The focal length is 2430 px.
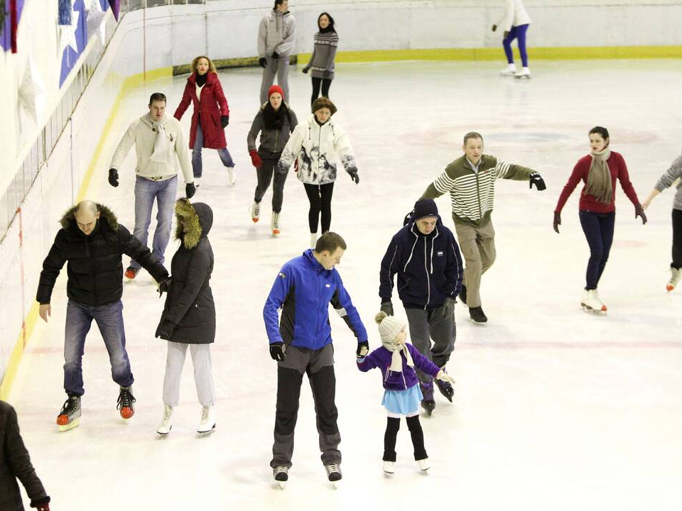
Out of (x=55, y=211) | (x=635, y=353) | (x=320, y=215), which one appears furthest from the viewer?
(x=320, y=215)

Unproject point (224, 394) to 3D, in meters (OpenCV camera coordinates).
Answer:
(-0.73, 0.88, 15.35)

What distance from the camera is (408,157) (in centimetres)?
3064

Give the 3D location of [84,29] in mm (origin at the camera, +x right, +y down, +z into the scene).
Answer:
(-2378, -2096, 22505)

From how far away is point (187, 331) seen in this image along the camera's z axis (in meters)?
13.7

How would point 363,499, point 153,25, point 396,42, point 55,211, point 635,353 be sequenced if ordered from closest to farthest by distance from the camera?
point 363,499, point 635,353, point 55,211, point 153,25, point 396,42

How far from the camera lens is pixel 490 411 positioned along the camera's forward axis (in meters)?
14.8

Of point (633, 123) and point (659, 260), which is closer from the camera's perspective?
point (659, 260)

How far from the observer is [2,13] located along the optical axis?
8416mm

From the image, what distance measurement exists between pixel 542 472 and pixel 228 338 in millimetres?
4808

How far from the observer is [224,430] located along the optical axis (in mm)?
14192

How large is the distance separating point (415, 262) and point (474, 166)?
10.3 feet

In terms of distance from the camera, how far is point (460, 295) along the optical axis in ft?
61.2

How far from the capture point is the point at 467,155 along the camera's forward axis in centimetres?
1741

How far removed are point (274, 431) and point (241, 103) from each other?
25572 mm

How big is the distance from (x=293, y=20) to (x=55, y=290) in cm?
1612

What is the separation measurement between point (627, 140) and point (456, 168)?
15.6 metres

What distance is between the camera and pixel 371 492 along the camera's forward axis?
12657mm

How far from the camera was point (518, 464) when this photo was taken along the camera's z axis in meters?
13.3

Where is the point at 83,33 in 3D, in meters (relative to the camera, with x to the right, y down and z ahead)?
(-2.36, -2.03, 22.27)

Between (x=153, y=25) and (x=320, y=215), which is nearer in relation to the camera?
(x=320, y=215)

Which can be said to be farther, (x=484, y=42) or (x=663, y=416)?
(x=484, y=42)

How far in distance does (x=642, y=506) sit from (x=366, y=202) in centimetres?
1403
